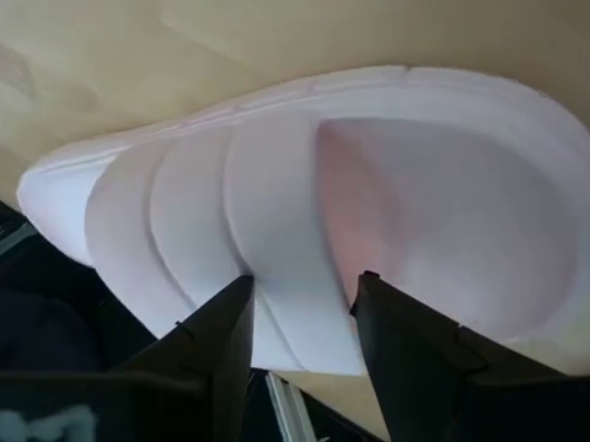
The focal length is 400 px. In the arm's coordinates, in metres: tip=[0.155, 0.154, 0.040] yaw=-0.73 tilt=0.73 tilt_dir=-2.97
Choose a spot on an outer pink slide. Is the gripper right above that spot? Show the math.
Outer pink slide: pixel (412, 173)
Going straight down, the gripper lands at: (308, 281)
Gap right in the image ≈ 0.014 m
Gap up in the image ≈ 0.023 m
Image right, in the arm's axes = (cos(yaw), sin(yaw)) = (cos(-0.73), sin(-0.73)) = (0.745, -0.667)
Image up, in the arm's axes = (-sin(yaw), cos(yaw)) = (0.667, 0.745)
Move = gap right * image right + gap up * image up = 0.014 * (0.745, -0.667) + 0.023 * (0.667, 0.745) = (0.026, 0.008) m
Goal = tip + move = (0.155, 0.154) + (0.026, 0.008) = (0.181, 0.162) m
Length of the move = sqrt(0.026^2 + 0.008^2) = 0.027 m
Lined up (within 0.02 m)? 0.027 >= 0.02, so no
